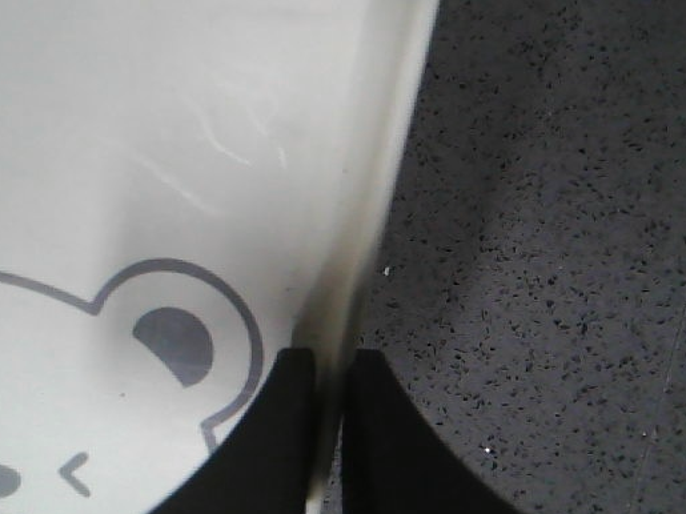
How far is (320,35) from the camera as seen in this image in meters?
0.117

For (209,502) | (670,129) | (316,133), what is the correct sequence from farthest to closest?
(670,129) → (316,133) → (209,502)

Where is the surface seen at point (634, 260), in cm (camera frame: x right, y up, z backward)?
(10.7, -0.1, -24.7)

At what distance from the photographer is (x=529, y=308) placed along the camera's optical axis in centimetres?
25.0

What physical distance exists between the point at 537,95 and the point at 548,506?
0.153 m

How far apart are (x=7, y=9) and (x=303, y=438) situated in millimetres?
97

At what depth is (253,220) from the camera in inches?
5.04

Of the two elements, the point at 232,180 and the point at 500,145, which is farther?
the point at 500,145

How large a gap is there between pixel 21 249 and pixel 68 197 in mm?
14

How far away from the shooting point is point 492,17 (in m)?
0.251

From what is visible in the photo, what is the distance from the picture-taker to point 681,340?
24.5cm

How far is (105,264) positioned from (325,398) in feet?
0.171

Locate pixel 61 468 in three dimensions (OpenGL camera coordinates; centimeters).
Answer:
(-5.8, -4.4, -13.8)

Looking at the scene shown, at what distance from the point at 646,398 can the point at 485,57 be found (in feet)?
0.457

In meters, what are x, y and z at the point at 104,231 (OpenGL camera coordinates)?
(-0.047, 0.005, -0.130)

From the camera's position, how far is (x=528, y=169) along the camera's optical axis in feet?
0.825

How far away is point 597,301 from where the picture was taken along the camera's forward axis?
24.8 cm

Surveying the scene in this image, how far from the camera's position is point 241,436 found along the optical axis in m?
0.087

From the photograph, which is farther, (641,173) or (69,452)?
(641,173)

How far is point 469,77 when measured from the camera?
0.252m

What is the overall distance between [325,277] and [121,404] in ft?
0.161

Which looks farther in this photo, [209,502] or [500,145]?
[500,145]

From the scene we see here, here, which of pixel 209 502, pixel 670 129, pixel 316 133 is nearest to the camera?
pixel 209 502
